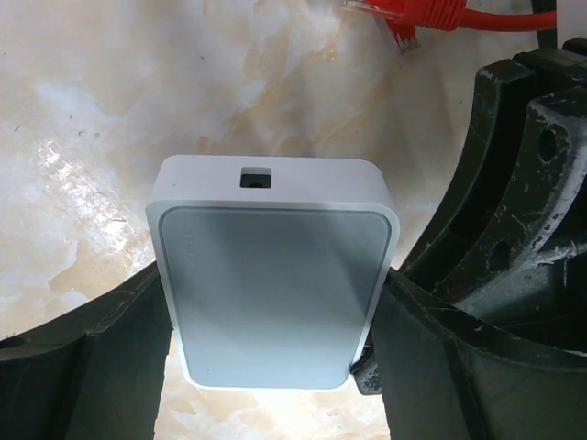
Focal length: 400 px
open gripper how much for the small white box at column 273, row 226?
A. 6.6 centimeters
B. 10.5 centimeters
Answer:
A
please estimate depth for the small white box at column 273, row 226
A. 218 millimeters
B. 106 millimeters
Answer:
B
